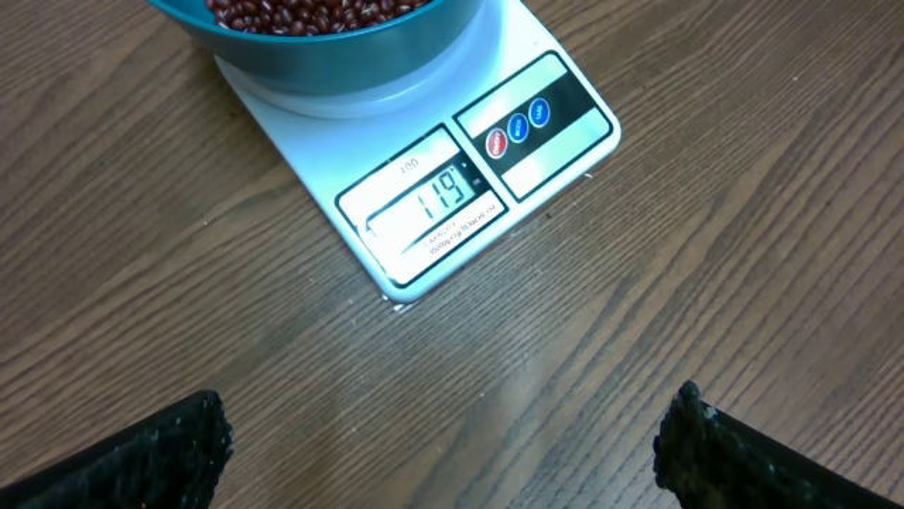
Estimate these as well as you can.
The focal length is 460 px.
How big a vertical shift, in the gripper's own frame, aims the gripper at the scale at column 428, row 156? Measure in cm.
up: 1.6 cm
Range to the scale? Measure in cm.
roughly 22.9 cm
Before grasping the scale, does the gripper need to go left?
yes
